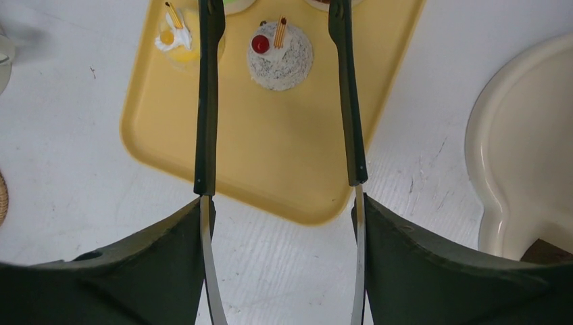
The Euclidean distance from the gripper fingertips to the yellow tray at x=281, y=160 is 11.9 cm.
